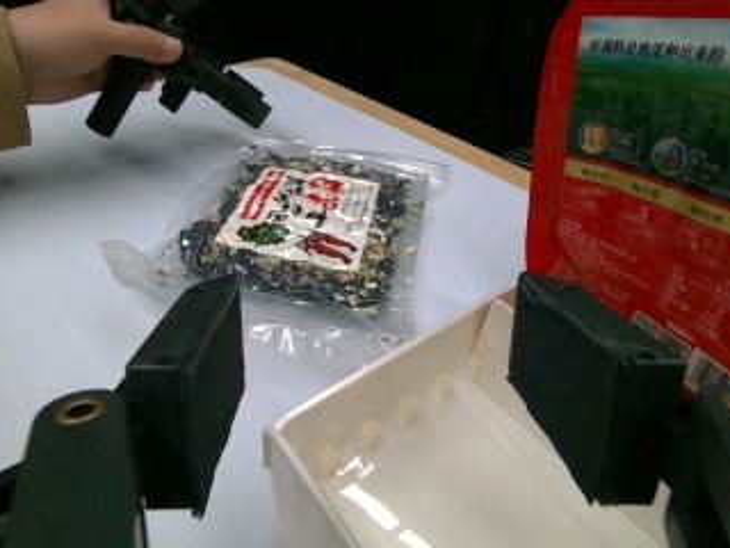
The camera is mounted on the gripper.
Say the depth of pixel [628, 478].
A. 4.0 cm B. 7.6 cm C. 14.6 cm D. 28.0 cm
B.

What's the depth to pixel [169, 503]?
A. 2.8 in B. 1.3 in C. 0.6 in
A.

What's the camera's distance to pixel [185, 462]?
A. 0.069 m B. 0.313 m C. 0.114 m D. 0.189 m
A.

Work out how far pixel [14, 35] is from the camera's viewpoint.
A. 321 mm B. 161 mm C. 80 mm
A.

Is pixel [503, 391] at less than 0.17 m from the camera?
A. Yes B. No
B.

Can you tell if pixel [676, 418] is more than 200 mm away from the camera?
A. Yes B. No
B.

